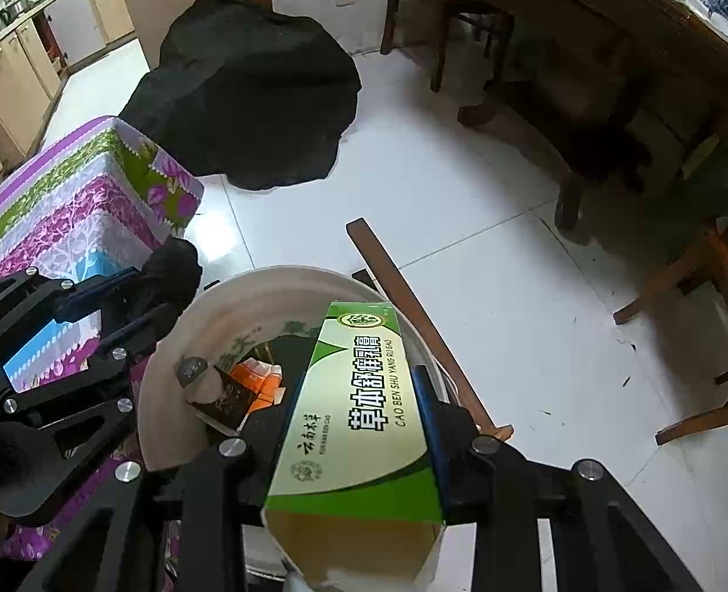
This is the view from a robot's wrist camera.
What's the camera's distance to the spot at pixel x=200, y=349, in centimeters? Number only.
30.0
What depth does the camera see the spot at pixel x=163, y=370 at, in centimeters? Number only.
25.8
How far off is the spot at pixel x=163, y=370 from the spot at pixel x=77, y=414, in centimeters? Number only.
16.6
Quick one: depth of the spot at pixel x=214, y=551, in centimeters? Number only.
4.5
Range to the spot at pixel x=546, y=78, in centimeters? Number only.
82.8
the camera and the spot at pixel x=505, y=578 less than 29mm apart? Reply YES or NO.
NO
